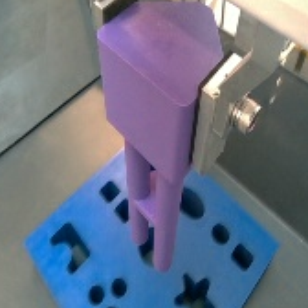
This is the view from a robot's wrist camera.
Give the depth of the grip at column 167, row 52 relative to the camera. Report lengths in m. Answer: 0.127 metres.
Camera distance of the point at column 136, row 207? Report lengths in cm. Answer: 19.7 centimetres.
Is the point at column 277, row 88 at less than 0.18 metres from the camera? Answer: No.
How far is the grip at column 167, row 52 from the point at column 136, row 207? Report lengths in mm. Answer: 95 millimetres.
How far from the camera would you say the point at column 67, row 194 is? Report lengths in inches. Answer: 17.7 inches.
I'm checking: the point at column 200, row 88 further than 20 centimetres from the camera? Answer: No.
